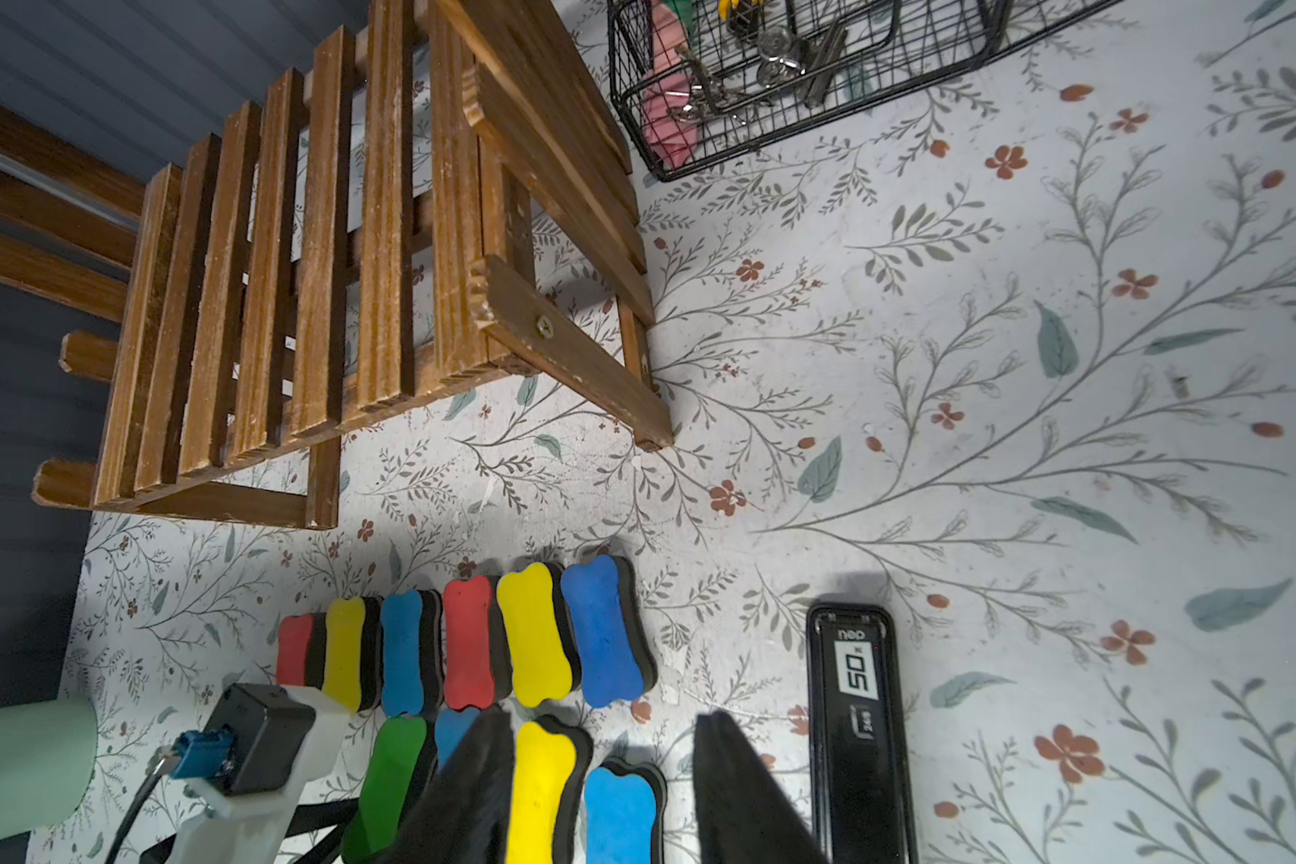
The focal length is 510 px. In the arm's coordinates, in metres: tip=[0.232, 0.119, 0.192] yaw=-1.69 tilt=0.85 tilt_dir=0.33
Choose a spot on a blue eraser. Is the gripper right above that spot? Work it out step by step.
Blue eraser: at (596, 585)
Where the gripper would land: (776, 656)
Gap right in the image ≈ -0.090 m
Gap up in the image ≈ 0.031 m
Image right, in the arm's axes = (cos(yaw), sin(yaw)) = (cos(-1.69), sin(-1.69)) = (-0.119, -0.993)
Image up, in the arm's axes = (-sin(yaw), cos(yaw)) = (0.993, -0.119)
Move = gap right * image right + gap up * image up = -0.090 * (-0.119, -0.993) + 0.031 * (0.993, -0.119) = (0.041, 0.086) m
Goal = tip + move = (0.232, 0.119) + (0.041, 0.086) = (0.273, 0.205) m
Length of the move = sqrt(0.041^2 + 0.086^2) = 0.095 m
Lined up (within 0.02 m)? 0.095 >= 0.02, so no
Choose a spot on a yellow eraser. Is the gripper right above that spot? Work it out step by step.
Yellow eraser: at (536, 617)
Where the gripper would land: (776, 656)
Gap right in the image ≈ -0.131 m
Gap up in the image ≈ 0.016 m
Image right, in the arm's axes = (cos(yaw), sin(yaw)) = (cos(-1.69), sin(-1.69)) = (-0.119, -0.993)
Image up, in the arm's axes = (-sin(yaw), cos(yaw)) = (0.993, -0.119)
Move = gap right * image right + gap up * image up = -0.131 * (-0.119, -0.993) + 0.016 * (0.993, -0.119) = (0.031, 0.128) m
Goal = tip + move = (0.232, 0.119) + (0.031, 0.128) = (0.263, 0.247) m
Length of the move = sqrt(0.031^2 + 0.128^2) = 0.132 m
Lined up (within 0.02 m)? 0.132 >= 0.02, so no
